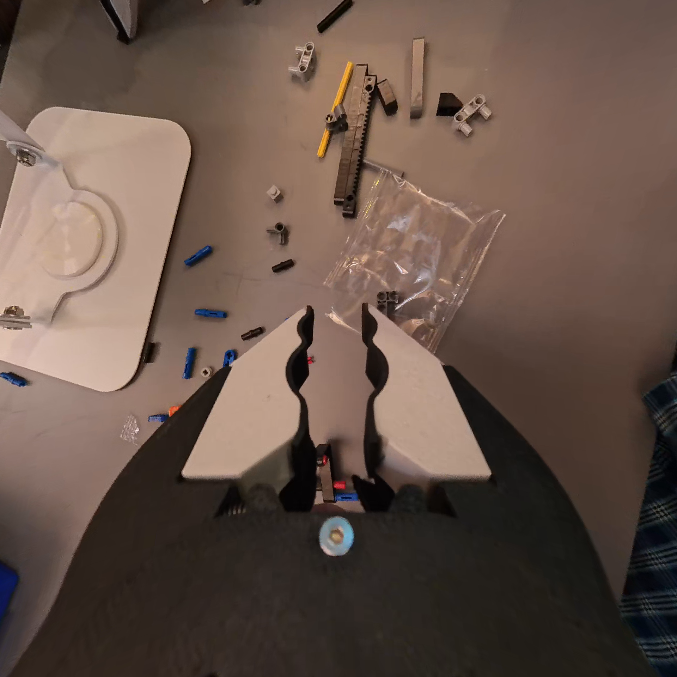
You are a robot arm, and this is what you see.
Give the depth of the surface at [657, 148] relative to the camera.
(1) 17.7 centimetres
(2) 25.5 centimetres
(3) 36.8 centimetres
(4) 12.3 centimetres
(1)
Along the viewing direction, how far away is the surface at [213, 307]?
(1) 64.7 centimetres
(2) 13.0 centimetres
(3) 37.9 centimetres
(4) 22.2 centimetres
(4)
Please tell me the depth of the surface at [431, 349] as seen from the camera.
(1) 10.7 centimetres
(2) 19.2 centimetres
(2)
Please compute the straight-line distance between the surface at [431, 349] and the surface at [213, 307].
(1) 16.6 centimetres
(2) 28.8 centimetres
(1)
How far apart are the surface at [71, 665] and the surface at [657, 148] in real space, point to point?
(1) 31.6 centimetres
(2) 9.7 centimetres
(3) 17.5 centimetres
(1)
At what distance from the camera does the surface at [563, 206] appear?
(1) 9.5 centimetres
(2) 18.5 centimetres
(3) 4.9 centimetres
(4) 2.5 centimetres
(2)
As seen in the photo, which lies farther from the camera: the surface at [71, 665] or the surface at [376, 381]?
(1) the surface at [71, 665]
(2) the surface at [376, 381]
(2)
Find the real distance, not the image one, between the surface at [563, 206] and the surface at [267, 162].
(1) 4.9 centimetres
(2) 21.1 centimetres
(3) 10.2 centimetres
(2)
